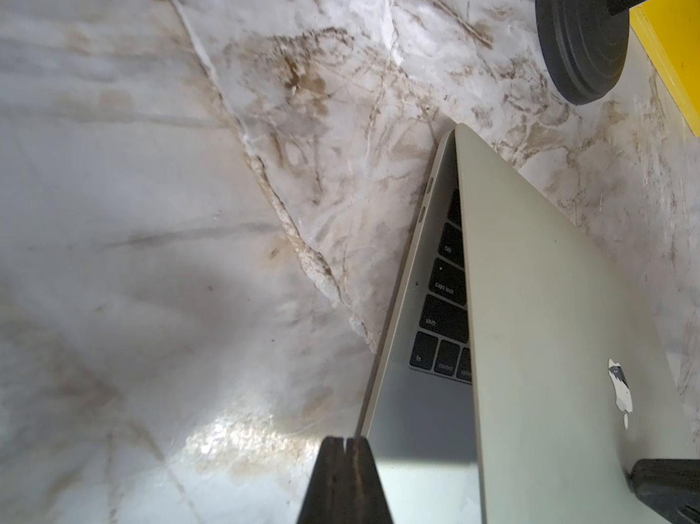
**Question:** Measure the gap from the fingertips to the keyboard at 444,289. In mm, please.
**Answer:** 104

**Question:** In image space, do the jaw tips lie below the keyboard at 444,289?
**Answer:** yes

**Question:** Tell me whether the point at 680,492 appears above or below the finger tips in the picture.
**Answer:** below

